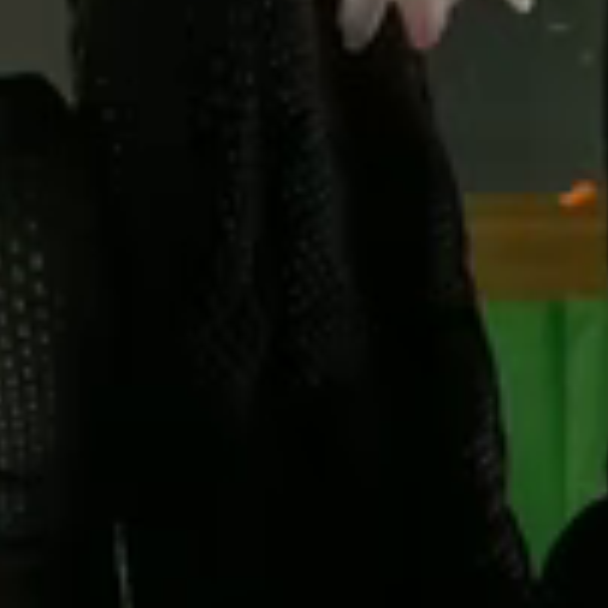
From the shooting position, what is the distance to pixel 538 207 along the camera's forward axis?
0.340 meters

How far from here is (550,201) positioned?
33.2 cm

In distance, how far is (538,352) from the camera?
123.7 centimetres

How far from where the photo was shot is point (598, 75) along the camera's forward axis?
0.254m

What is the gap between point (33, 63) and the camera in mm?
217

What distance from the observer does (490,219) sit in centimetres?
34.0

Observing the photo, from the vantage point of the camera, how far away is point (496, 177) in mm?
307
